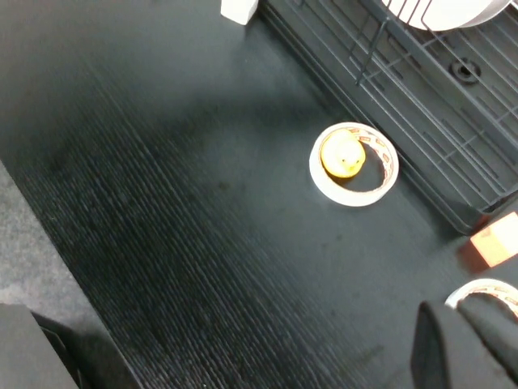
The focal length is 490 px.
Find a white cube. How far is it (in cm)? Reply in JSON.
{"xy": [241, 15], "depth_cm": 58.3}
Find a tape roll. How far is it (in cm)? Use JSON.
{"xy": [366, 134], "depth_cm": 53.6}
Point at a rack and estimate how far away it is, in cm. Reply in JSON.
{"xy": [422, 87], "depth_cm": 57.7}
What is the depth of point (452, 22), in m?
0.57
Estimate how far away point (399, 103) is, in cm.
56.1
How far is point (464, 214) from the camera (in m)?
0.51
